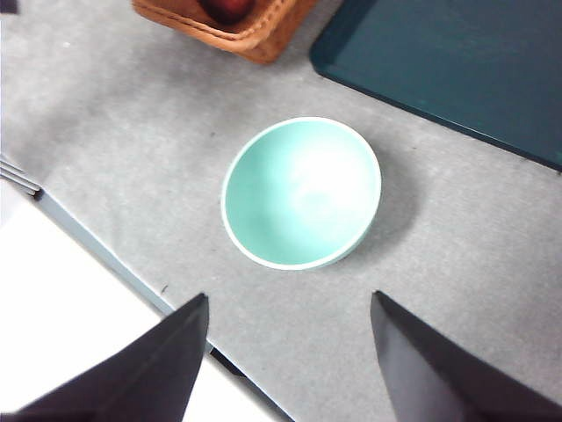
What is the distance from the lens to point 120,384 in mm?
74

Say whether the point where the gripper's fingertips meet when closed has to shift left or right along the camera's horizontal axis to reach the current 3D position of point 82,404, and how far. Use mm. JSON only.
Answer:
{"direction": "left", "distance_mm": 36}

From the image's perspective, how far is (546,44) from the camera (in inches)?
12.62

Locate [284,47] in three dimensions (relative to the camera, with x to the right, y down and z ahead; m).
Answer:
(-0.003, -0.168, 0.411)

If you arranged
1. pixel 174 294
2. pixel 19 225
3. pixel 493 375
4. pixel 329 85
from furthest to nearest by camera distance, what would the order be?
pixel 19 225, pixel 329 85, pixel 174 294, pixel 493 375

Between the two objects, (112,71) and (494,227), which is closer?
(494,227)

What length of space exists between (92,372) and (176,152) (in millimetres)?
350

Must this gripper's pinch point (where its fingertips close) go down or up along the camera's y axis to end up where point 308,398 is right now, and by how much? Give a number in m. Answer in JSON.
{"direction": "down", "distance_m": 0.106}

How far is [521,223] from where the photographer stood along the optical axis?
0.928 feet

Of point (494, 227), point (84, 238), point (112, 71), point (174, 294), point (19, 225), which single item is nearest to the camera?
point (494, 227)

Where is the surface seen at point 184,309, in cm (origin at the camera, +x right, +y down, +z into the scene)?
(-2.8, 2.7, 10.9)

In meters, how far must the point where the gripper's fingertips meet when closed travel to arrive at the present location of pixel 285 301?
0.199

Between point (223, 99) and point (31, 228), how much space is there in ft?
0.828

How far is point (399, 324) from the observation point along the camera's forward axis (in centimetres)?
9.7

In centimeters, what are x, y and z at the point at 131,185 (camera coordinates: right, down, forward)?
(-16.2, -2.5, 41.1)

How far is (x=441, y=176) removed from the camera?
1.027 ft

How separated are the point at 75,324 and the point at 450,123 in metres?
0.377

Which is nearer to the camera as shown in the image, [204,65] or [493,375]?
[493,375]

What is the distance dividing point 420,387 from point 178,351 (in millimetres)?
56

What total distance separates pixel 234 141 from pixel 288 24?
125 millimetres

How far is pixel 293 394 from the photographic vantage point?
29.0cm

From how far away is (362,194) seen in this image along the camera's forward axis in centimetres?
32.8

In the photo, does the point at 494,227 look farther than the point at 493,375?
Yes

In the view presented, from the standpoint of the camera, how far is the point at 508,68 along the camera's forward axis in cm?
32.4

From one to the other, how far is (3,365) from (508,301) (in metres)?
0.445

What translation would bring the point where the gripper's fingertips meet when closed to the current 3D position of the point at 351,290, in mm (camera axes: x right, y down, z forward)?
(48, 32, 181)

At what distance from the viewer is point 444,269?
288mm
